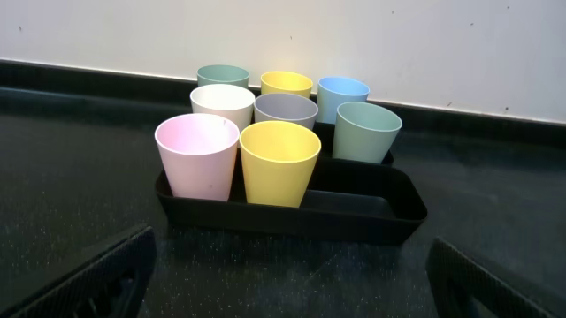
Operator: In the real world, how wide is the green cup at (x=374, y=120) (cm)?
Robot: 7 centimetres
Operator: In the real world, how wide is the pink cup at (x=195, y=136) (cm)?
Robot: 6 centimetres
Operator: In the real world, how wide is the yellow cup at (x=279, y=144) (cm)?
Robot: 6 centimetres
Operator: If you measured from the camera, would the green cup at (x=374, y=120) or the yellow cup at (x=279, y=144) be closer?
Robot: The yellow cup is closest.
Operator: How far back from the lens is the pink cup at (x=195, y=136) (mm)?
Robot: 287 millimetres, roughly.
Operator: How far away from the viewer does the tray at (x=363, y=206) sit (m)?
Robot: Close to 0.34 metres.
